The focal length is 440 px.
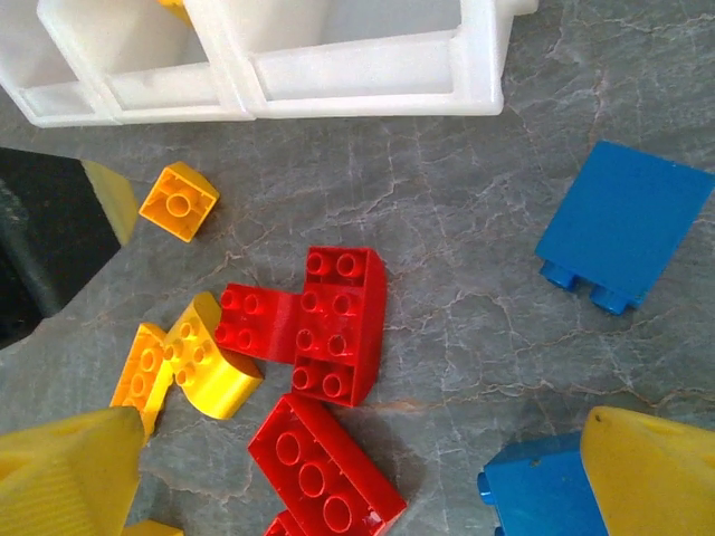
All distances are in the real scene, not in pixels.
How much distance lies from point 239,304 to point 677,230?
0.562 feet

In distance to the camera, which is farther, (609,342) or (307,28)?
(307,28)

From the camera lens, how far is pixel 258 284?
231 millimetres

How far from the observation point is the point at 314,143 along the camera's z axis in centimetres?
22.7

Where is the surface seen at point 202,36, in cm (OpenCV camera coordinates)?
(-7.0, -10.0, 19.0)

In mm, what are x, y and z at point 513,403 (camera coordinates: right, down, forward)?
(55, 51, 159)

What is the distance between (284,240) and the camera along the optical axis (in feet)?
0.744

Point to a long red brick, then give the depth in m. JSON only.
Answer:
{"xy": [324, 463], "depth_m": 0.172}

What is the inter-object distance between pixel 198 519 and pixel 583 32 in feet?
0.944

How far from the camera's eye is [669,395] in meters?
0.136

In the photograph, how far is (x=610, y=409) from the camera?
0.087m

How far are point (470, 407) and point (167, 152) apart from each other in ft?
0.822

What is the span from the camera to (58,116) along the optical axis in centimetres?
30.8

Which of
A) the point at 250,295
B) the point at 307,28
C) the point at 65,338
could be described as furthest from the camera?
the point at 65,338

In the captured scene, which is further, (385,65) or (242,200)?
(242,200)

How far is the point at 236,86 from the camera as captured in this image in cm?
20.1

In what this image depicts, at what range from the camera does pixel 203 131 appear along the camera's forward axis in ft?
0.903

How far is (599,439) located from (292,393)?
0.128m

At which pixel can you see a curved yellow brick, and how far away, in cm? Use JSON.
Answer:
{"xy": [212, 363], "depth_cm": 21.2}
